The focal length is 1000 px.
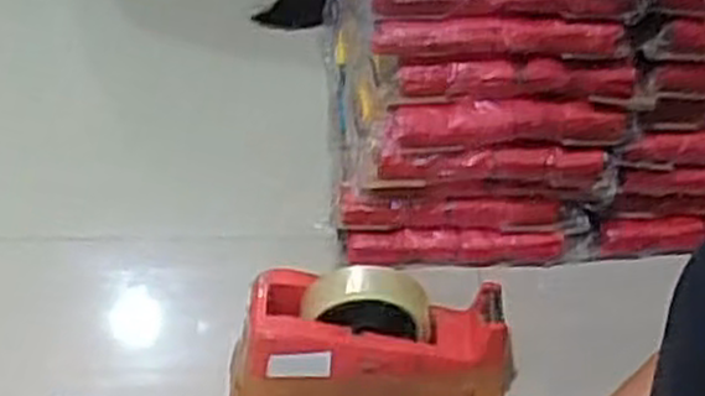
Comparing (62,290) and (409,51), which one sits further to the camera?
(62,290)

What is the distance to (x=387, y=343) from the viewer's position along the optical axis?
720 millimetres

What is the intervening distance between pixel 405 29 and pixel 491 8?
65 millimetres

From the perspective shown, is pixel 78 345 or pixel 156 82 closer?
pixel 78 345

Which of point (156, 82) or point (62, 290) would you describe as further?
point (156, 82)

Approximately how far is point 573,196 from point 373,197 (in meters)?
0.169

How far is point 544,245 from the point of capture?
2.846 feet

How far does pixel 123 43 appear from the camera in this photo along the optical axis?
1101 mm

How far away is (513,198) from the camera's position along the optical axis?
32.67 inches

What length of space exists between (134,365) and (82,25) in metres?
0.516

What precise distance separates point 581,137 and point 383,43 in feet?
0.595

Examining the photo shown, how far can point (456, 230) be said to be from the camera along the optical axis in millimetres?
856

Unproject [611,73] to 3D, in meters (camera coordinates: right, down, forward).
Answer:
(0.199, -0.096, 0.755)

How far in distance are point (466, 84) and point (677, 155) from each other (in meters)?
0.195

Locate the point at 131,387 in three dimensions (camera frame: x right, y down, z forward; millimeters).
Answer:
(-168, 144, 775)

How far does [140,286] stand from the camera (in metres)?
0.848

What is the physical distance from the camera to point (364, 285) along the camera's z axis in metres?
0.699

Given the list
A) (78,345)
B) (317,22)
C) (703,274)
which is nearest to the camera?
(703,274)

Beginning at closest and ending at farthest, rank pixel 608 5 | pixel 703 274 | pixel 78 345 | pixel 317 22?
pixel 703 274
pixel 608 5
pixel 78 345
pixel 317 22

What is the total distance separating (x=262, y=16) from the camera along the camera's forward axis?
111.7 centimetres

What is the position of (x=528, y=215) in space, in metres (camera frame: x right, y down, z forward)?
(0.150, 0.015, 0.846)

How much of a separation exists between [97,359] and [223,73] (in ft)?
1.212

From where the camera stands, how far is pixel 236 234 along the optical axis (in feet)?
2.967
